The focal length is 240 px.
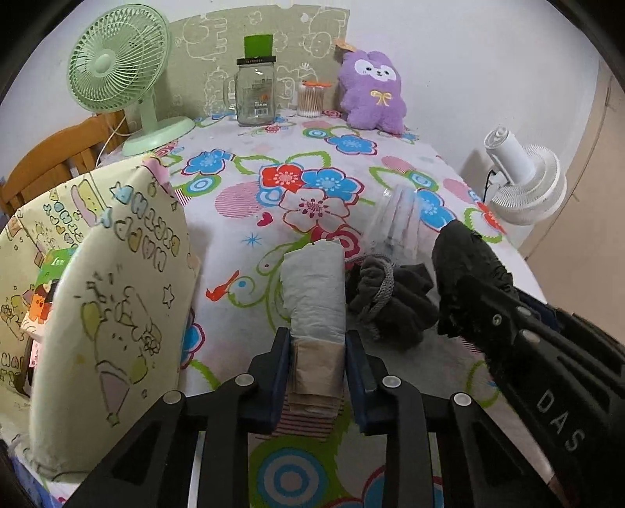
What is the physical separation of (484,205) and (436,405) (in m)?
0.325

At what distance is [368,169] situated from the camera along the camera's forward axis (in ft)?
0.946

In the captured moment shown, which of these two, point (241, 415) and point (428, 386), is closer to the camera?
point (241, 415)

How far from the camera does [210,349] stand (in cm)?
13.7

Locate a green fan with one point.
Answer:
[117, 74]

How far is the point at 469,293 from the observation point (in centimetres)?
10.6

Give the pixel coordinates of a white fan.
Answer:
[524,180]

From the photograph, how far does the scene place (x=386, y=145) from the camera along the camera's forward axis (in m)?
0.356

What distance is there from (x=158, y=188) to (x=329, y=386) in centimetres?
13.0

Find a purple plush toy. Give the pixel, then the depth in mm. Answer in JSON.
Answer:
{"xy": [371, 92], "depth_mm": 355}

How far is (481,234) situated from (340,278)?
21.2 centimetres

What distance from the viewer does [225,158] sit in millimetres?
291

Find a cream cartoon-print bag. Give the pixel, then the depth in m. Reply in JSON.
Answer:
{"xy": [109, 297], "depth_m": 0.064}

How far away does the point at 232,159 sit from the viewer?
0.289 m

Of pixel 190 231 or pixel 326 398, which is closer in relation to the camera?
pixel 326 398

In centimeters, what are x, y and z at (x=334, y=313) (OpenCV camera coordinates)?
(0.9, 2.0, 11.8)

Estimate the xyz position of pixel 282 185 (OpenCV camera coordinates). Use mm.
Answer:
(-36, -96, 250)

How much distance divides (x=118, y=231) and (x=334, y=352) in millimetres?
108

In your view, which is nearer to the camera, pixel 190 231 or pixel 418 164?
pixel 190 231

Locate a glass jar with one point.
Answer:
[256, 94]

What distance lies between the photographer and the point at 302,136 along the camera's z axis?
1.145 ft

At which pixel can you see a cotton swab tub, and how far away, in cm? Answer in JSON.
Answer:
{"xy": [311, 98], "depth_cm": 39.9}

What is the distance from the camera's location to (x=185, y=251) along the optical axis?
0.141 metres
